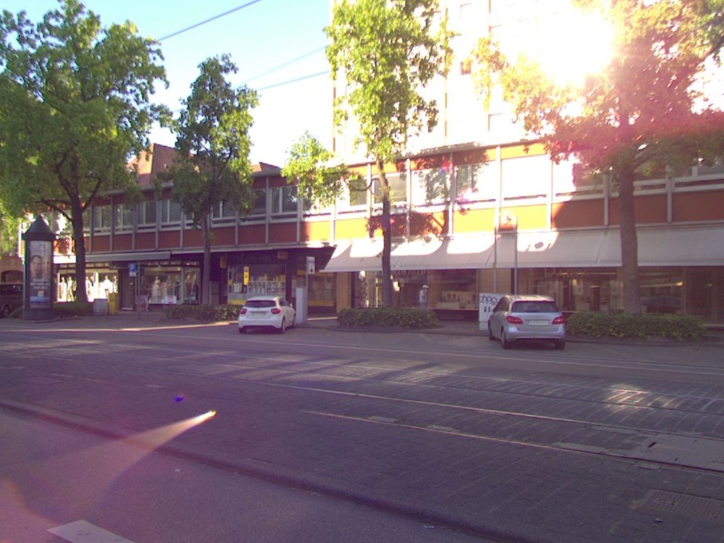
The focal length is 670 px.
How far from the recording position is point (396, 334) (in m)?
24.9

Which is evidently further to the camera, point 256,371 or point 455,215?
point 455,215

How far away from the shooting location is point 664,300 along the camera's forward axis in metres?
28.7

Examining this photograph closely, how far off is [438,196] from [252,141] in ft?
31.2

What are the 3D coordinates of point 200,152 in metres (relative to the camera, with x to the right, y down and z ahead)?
(-8.26, -5.89, 34.00)

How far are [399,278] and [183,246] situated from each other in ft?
46.2

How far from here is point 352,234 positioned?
34.5m

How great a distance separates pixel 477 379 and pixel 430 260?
67.8 ft

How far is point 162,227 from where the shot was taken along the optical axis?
42477 mm

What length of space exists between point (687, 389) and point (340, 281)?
3448cm

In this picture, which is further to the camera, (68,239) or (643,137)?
(68,239)

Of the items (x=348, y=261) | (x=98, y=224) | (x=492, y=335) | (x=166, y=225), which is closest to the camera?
(x=492, y=335)

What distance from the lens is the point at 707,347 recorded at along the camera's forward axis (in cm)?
2018

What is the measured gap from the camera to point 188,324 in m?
31.1

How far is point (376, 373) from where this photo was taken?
11.2 metres

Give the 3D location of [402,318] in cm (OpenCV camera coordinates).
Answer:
(154, 182, 2695)

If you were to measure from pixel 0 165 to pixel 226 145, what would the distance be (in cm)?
1459

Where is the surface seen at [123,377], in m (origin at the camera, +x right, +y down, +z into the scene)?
(-3.66, 1.59, 10.06)

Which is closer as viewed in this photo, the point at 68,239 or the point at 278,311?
the point at 278,311

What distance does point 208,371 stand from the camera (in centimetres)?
1097

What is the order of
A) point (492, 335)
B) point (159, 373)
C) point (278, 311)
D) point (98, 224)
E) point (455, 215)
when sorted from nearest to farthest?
point (159, 373), point (492, 335), point (278, 311), point (455, 215), point (98, 224)

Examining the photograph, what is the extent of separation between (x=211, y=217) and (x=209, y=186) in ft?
19.4

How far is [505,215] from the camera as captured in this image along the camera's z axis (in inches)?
1053
